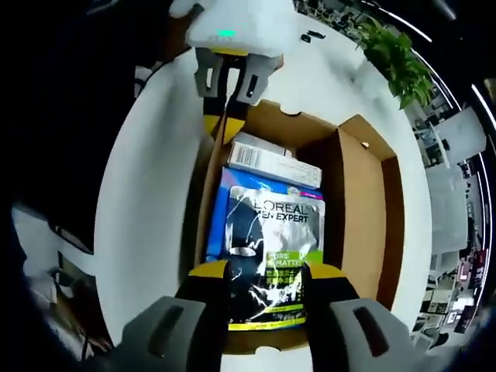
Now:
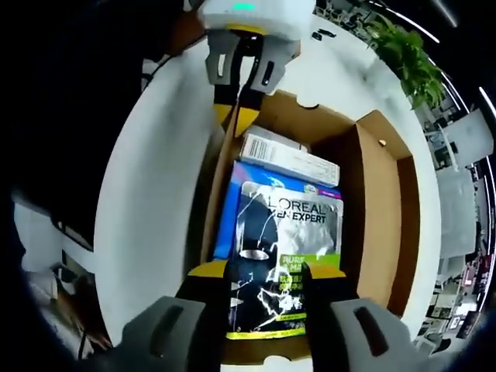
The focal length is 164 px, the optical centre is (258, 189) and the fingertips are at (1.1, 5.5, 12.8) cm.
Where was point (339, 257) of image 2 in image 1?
[321, 254]
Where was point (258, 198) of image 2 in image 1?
[245, 200]
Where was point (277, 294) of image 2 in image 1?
[266, 288]
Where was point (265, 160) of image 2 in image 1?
[251, 165]
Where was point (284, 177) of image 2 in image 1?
[268, 180]
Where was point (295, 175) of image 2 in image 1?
[279, 179]
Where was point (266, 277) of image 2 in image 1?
[255, 271]
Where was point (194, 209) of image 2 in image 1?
[187, 210]
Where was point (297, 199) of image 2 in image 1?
[280, 201]
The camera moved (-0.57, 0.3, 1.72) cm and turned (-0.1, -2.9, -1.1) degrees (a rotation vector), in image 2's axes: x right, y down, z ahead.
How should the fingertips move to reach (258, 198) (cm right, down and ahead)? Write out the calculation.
Match in image 1: (245, 200)
Lens distortion: small
Corrected for the turn = (245, 200) rotated by (0.1, 2.9, 1.1) degrees = (253, 200)
Disparity in x = 253 - 258 = -5 px, too small to triangulate
Depth: about 15.8 cm
Right of the camera = (x - centre x) * depth / focal length = (258 - 258) * 15.8 / 164 = 0.0 cm
Down from the camera = (y - centre y) * depth / focal length = (198 - 189) * 15.8 / 164 = 0.9 cm
From the fingertips = (right, down, depth) - fingertips = (0.0, 0.9, 15.8) - (1.1, 5.5, 12.8) = (-1.1, -4.6, 3.0) cm
Between the fingers? no
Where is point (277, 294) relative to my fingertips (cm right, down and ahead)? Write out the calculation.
Match in image 1: (266, 288)
Lens distortion: too large to triangulate
Depth: about 13.3 cm
Right of the camera: about 1.8 cm
Down from the camera: about 10.0 cm
From the fingertips = (right, down, depth) - fingertips = (1.8, 10.0, 13.3) - (1.1, 5.5, 12.8) = (0.7, 4.5, 0.5) cm
Between the fingers? no
